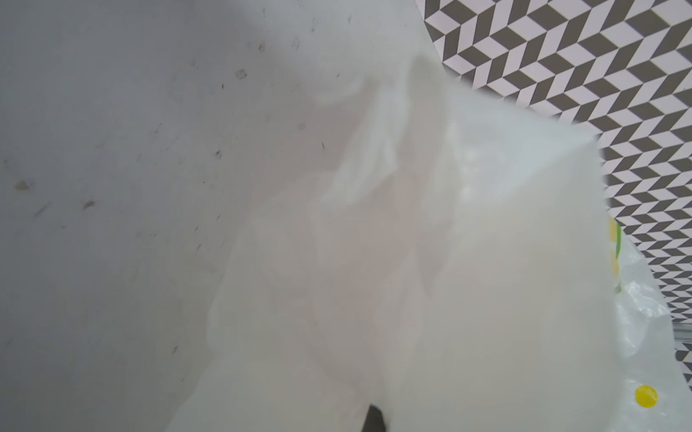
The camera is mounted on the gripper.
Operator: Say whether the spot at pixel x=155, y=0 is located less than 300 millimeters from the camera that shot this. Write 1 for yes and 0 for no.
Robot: 1
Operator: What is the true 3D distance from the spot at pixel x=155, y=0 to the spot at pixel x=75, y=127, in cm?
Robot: 6.8 centimeters
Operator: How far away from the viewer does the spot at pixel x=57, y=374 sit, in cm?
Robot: 10.0 centimeters
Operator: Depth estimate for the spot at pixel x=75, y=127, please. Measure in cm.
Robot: 11.6 centimeters
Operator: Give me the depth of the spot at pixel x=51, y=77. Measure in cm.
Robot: 11.5 centimeters
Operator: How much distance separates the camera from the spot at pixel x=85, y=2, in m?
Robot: 0.126 meters
